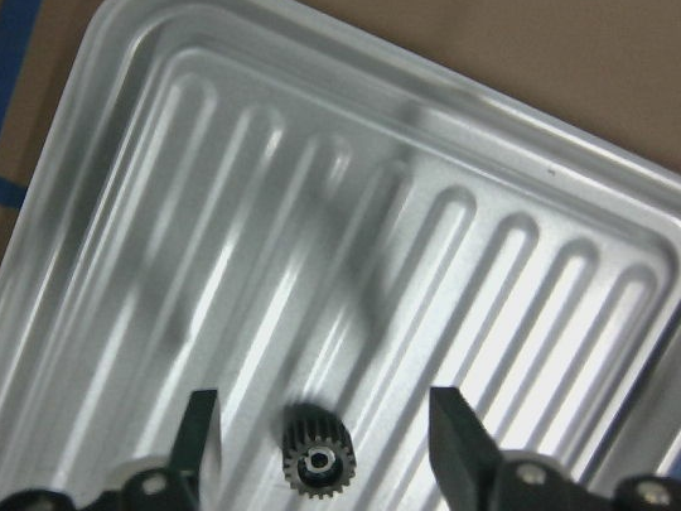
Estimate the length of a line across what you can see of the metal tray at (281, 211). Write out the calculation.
Real span ≈ 19.1 cm
Edge pixels: (19, 220), (616, 435)
Span in pixels = sqrt((616 - 19)^2 + (435 - 220)^2) = 635 px
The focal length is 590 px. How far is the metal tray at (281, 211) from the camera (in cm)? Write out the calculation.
Distance = focal length * real span / span in pixels = 590 * 19.1 / 635 = 17.7 cm
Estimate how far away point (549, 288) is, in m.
0.174
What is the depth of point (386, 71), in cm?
15.8
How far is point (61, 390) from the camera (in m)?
0.176
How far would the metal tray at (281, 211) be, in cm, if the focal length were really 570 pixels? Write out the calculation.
Distance = focal length * real span / span in pixels = 570 * 19.1 / 635 = 17.1 cm
